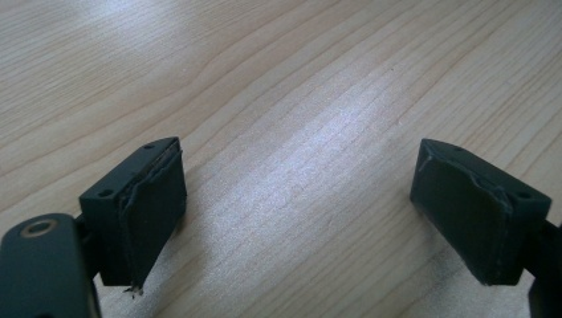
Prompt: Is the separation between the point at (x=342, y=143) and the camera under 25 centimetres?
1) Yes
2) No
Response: 1) Yes

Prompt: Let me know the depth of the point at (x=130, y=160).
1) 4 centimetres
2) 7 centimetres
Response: 2) 7 centimetres

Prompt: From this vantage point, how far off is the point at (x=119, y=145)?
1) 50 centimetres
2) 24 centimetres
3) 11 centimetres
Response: 3) 11 centimetres

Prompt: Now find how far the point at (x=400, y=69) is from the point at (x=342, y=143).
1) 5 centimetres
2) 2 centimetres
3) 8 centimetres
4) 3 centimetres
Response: 1) 5 centimetres

